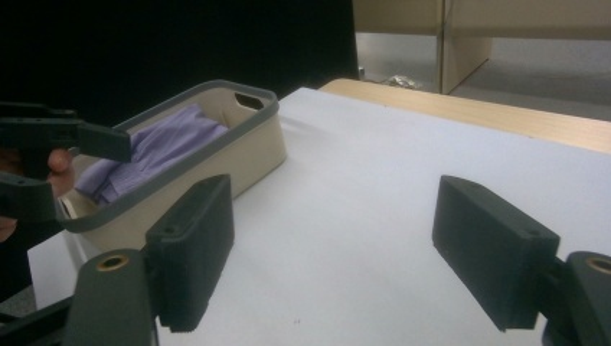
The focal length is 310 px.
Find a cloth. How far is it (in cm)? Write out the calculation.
Position in the image: (166, 140)
Edge pixels: (82, 193), (204, 117)
Size in the image = √((204 - 82)² + (193 - 117)²) = 144 px
Actual size ≈ 19.3 cm
Depth = focal length · actual size / size in the image = 310 · 19.3 / 144 = 41.5 cm
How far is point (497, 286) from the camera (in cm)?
7.1
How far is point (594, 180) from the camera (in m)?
0.294
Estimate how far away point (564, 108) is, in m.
1.431
